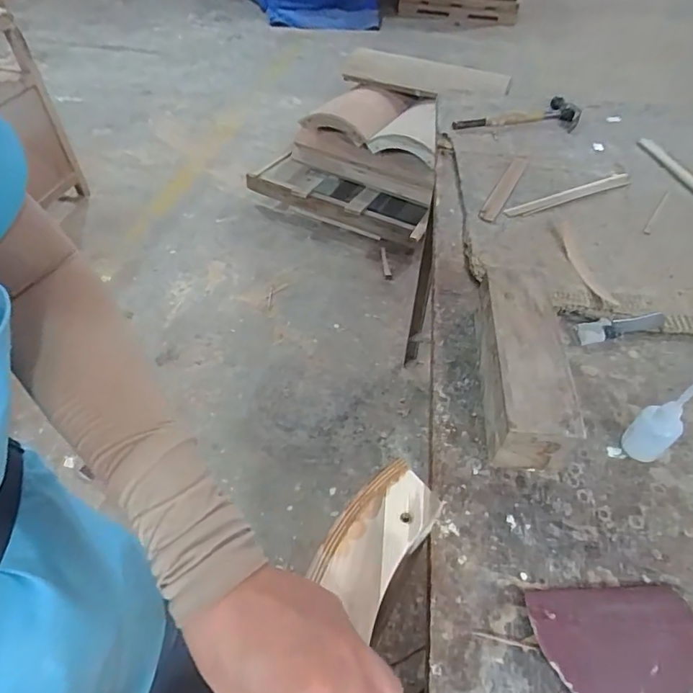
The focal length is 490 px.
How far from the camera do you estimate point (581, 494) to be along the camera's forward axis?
43.2 centimetres

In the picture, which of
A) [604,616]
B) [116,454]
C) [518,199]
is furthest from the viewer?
[518,199]

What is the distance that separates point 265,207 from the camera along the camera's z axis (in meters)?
2.13

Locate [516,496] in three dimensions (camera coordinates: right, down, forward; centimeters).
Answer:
(15.0, 13.2, 42.9)

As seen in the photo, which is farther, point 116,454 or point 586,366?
point 586,366

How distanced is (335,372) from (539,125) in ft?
2.99

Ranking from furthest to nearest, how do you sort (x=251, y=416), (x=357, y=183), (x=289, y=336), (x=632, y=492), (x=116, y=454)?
(x=357, y=183) > (x=289, y=336) > (x=251, y=416) > (x=632, y=492) > (x=116, y=454)

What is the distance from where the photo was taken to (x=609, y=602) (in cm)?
36.5

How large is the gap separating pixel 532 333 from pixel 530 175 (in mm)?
424

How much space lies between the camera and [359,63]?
6.873ft

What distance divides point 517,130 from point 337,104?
1.74 meters

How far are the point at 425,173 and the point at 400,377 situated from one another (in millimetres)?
833

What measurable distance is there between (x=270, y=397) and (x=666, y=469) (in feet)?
3.89

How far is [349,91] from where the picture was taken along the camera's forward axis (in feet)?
7.46

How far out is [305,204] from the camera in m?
2.06

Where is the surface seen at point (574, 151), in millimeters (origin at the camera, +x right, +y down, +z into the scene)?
(394, -336, 841)

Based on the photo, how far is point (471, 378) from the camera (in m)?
0.51

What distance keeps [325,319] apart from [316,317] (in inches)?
1.29

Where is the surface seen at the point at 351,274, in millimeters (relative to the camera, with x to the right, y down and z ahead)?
(21, -279, 1879)

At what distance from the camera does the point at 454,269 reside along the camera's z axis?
0.63m

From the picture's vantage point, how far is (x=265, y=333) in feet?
5.58

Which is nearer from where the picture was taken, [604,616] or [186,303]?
[604,616]
